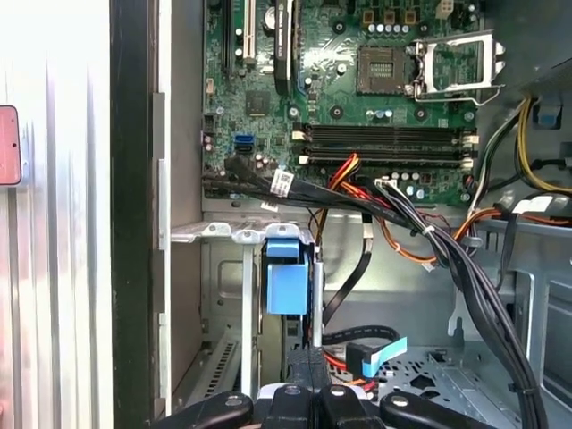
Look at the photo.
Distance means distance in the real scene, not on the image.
| line length the spot at pixel column 138, row 413 to the spot at pixel column 504, row 97 | 35.5 cm |
| camera depth of the spot at pixel column 511, row 240 | 24.7 cm |
| distance from camera to the spot at pixel column 138, row 413 | 17.3 cm |
| spatial distance the spot at pixel column 511, row 240 to the spot at pixel column 348, row 315 | 16.0 cm |
